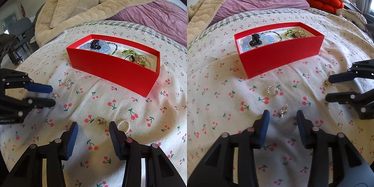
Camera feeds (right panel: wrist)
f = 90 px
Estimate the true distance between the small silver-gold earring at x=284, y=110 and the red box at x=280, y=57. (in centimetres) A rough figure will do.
9 centimetres
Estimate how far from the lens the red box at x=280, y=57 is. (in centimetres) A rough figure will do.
15 centimetres
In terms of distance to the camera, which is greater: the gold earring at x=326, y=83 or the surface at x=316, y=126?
the gold earring at x=326, y=83
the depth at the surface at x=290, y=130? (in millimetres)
115 millimetres
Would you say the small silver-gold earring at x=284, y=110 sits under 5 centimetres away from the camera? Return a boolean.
false
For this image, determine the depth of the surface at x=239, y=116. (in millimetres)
116 millimetres
